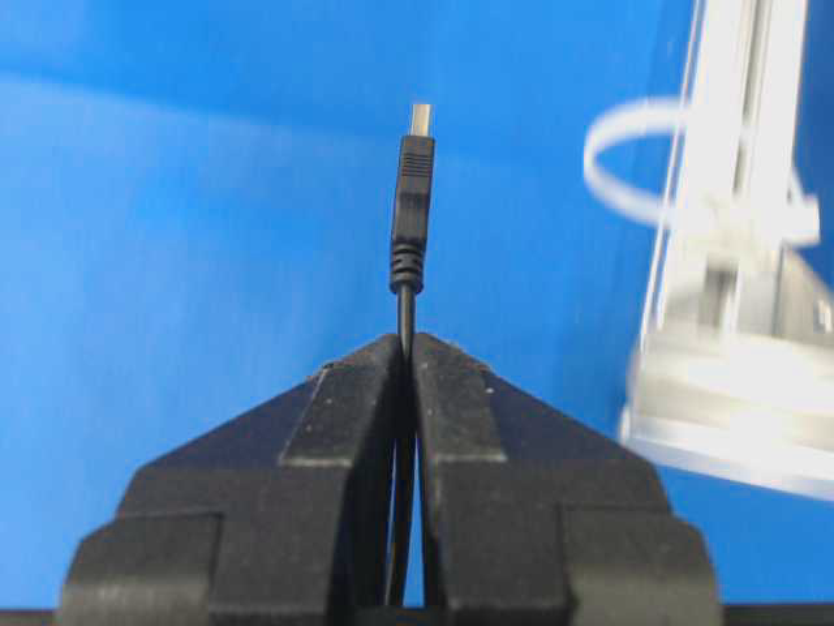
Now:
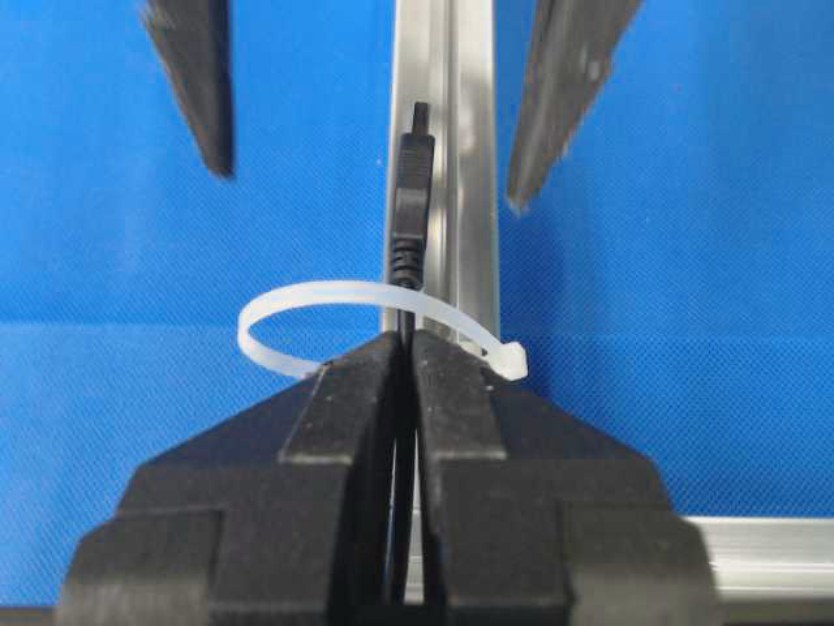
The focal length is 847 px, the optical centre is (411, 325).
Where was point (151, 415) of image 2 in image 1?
[442, 227]
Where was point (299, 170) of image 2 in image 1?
[595, 33]
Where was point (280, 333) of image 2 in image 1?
[563, 175]
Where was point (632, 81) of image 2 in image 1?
out of view
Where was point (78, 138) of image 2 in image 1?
out of view
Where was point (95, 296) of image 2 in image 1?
[400, 118]
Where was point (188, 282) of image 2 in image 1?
[483, 118]
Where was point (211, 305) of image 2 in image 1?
[503, 142]
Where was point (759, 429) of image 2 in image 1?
out of view
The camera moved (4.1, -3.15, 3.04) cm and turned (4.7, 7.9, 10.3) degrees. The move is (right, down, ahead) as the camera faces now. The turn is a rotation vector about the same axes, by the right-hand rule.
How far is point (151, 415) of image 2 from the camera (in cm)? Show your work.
Match in image 1: (442, 227)
Lens distortion: small
Without the rotation = (442, 227) rotated by (-4.7, -7.9, -10.3) degrees = (314, 303)
Disparity in x = 314 − 151 = 163 px
Pixels from centre = 314 − 411 = -97 px
Depth = (focal length × move right − pixels from centre × move ahead) / disparity = (847 × 4.1 − (-97) × 3.04) / 163 = (3472.7 − (-294.88)) / 163 = 3767.58 / 163 = 23.1 cm
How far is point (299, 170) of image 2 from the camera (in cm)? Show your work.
Match in image 1: (595, 33)
Lens distortion: small
Without the rotation = (595, 33) rotated by (-4.7, -7.9, -10.3) degrees = (427, 96)
Disparity in x = 427 − 299 = 128 px
Pixels from centre = 427 − 411 = 16 px
Depth = (focal length × move right − pixels from centre × move ahead) / disparity = (847 × 4.1 − 16 × 3.04) / 128 = (3472.7 − 48.64) / 128 = 3424.06 / 128 = 26.8 cm
